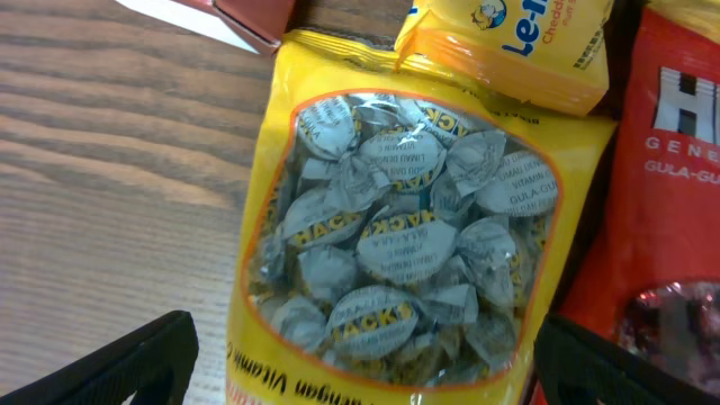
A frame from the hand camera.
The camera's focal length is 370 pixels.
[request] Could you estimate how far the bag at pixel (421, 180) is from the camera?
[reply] Approximately 0.103 m
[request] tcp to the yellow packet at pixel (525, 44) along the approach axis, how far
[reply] Approximately 0.042 m
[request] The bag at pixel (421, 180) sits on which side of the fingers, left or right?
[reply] Right
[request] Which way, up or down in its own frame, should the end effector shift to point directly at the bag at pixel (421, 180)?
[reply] Up
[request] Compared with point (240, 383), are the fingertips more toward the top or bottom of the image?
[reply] Top
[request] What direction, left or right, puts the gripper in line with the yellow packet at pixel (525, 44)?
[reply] Right
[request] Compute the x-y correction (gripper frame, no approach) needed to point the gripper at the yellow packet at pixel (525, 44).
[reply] 0.047 m right, then 0.067 m up
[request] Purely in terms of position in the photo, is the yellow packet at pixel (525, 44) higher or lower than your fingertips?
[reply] Higher
